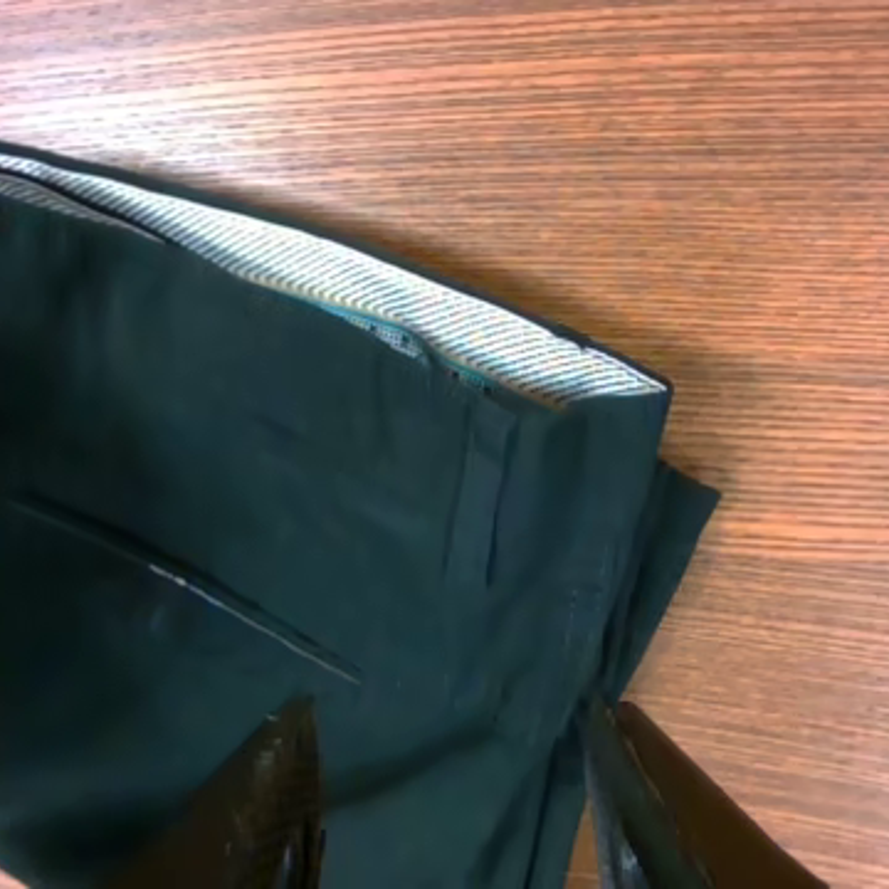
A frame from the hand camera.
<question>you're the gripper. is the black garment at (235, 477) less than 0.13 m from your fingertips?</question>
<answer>No</answer>
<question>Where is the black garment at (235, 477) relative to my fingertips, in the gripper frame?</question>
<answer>0.080 m left, 0.051 m down, 0.166 m forward</answer>
